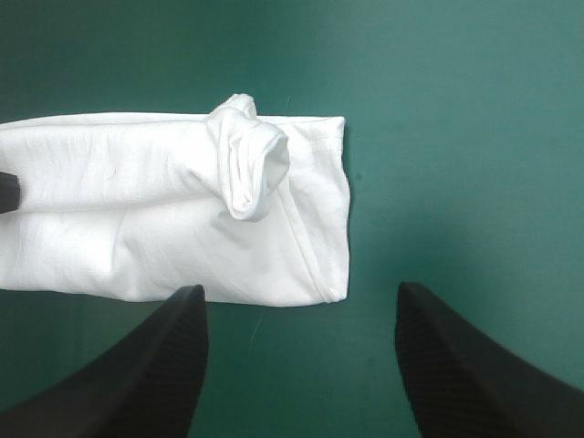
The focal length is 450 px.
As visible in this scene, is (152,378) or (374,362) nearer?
(152,378)

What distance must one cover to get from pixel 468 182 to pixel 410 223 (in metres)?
0.039

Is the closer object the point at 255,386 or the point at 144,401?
the point at 144,401

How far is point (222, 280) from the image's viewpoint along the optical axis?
0.264 meters

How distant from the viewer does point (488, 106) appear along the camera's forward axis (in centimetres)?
25.2

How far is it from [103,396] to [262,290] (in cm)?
18.8

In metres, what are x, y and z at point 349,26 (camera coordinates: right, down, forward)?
(0.036, -0.106, 0.278)

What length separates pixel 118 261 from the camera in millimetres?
298

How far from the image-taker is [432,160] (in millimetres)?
259

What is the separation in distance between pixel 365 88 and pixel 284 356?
0.170 m

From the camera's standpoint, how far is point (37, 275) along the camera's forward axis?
1.018 ft

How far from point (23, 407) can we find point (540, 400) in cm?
7.7

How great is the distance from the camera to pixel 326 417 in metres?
0.268

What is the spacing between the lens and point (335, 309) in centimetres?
27.0

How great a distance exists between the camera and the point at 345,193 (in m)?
0.262

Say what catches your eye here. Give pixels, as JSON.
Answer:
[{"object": "rolled sleeve", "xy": [247, 169]}]

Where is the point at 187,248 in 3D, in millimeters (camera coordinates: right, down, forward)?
(-62, 30, 270)

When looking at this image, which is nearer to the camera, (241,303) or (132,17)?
(241,303)
